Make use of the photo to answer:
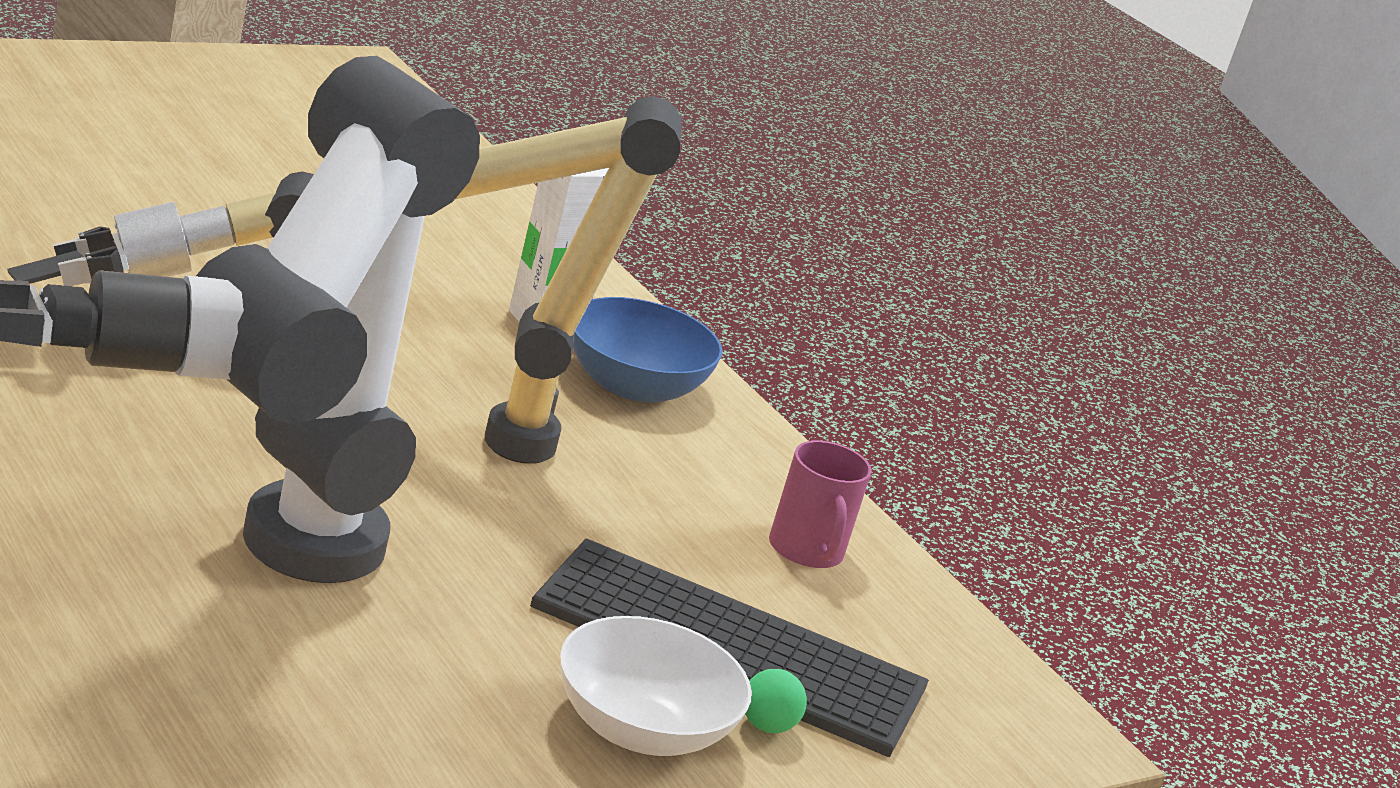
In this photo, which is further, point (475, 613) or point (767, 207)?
point (767, 207)

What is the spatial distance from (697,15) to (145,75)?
3873mm

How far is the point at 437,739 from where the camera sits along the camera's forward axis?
1910mm

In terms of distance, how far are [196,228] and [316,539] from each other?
16.32 inches

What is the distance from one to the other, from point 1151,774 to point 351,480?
2.574ft

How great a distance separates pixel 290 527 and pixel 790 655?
47.3 cm

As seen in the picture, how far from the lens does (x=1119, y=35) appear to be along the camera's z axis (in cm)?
765.4

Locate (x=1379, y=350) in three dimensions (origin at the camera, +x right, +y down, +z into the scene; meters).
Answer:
(1.695, -0.109, 5.720)

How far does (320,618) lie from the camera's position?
2021 mm

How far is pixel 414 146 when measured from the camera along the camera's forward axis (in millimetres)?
1879

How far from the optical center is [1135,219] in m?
6.12

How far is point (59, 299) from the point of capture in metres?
1.68

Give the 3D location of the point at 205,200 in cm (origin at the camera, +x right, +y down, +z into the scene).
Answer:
(-58.4, -22.8, 270.7)

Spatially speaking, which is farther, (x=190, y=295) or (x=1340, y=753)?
(x=1340, y=753)

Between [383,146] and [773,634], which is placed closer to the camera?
[383,146]

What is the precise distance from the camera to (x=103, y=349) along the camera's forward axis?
1.70 meters

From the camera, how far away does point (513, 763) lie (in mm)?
1907

